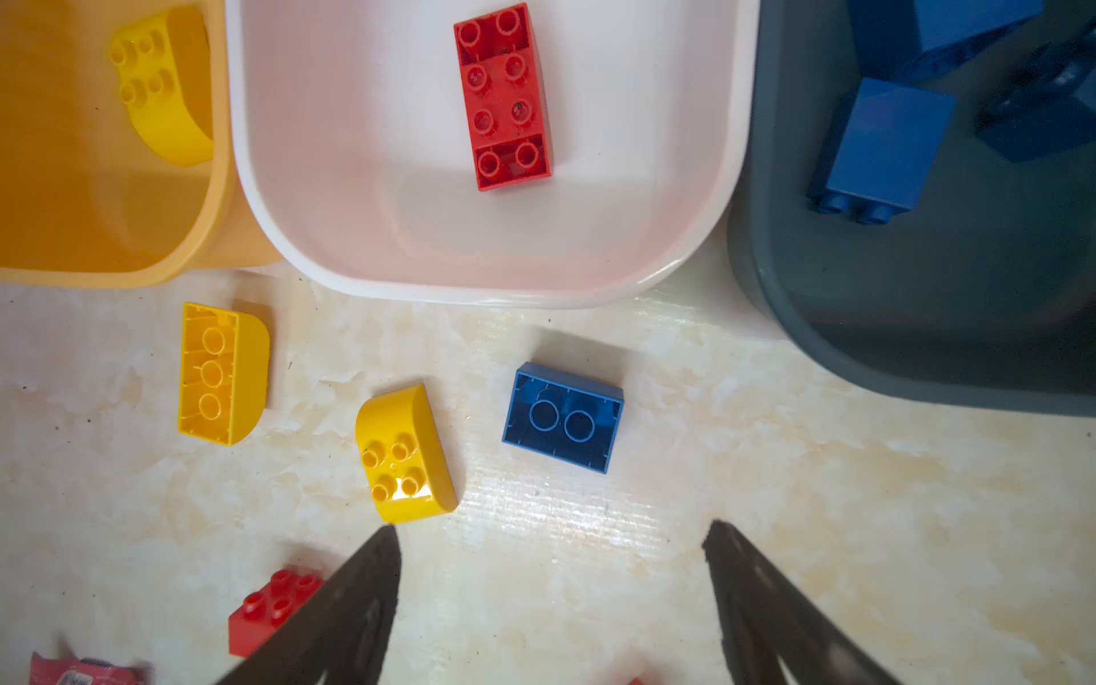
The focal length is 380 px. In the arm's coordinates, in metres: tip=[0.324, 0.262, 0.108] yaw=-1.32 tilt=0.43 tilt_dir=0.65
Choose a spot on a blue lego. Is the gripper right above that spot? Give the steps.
Blue lego: at (565, 410)
Spot straight below the gripper: (578, 437)
Offset right in the image ~ -0.006 m
Offset up in the image ~ 0.010 m
Image right, in the arm's axes = (cos(yaw), sin(yaw)) = (cos(-1.32), sin(-1.32)) = (0.248, -0.969)
Image up, in the arm's axes = (-sin(yaw), cos(yaw)) = (0.969, 0.248)
Move = offset right * image right + offset up * image up = -0.006 * (0.248, -0.969) + 0.010 * (0.969, 0.248) = (0.008, 0.008) m
Target = tip + move = (0.324, 0.262) + (0.008, 0.008) = (0.332, 0.270) m
Distance to move = sqrt(0.008**2 + 0.008**2) = 0.011 m
Lined up (within 0.02 m)? 0.011 < 0.02, so yes
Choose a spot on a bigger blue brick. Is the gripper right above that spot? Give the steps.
Bigger blue brick: at (919, 39)
Spot straight below the gripper: (578, 437)
Offset right in the image ~ 0.111 m
Offset up in the image ~ 0.135 m
Image right, in the arm's axes = (cos(yaw), sin(yaw)) = (cos(-1.32), sin(-1.32)) = (0.248, -0.969)
Image up, in the arm's axes = (-sin(yaw), cos(yaw)) = (0.969, 0.248)
Move = offset right * image right + offset up * image up = 0.111 * (0.248, -0.969) + 0.135 * (0.969, 0.248) = (0.158, -0.074) m
Target = tip + move = (0.324, 0.262) + (0.158, -0.074) = (0.482, 0.188) m
Distance to move = sqrt(0.158**2 + (-0.074)**2) = 0.174 m
Lined up (within 0.02 m)? 0.174 >= 0.02, so no
